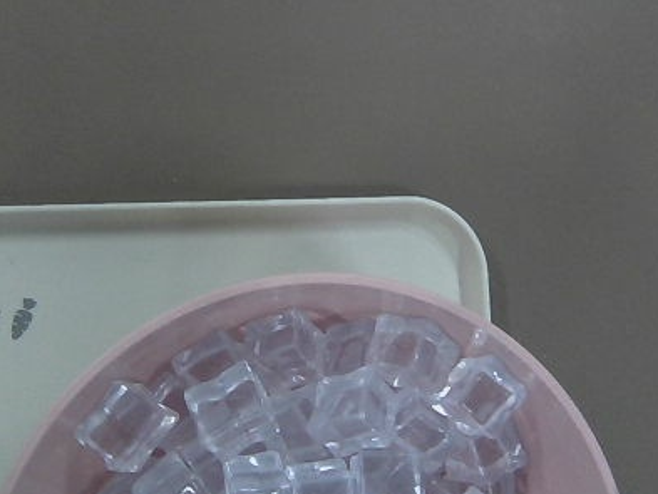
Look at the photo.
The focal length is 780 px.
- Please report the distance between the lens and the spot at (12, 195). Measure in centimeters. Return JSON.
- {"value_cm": 32.8}
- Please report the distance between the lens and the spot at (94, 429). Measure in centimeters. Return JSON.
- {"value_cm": 26.0}
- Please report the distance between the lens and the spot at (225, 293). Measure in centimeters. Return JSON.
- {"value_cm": 24.1}
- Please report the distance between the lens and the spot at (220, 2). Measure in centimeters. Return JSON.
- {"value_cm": 34.5}
